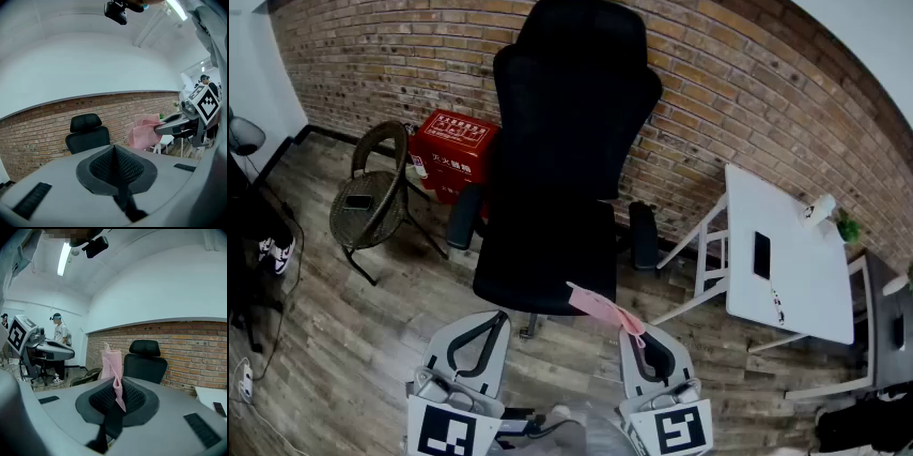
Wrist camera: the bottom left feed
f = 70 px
| farther from viewpoint point (107, 326) vs point (176, 343) | Point (107, 326) |
| the chair at (144, 360) camera range | 80.9 centimetres |
| distance from camera to point (171, 292) | 56.4 centimetres |
| shallower of point (159, 346) and point (60, 376) | Point (159, 346) |
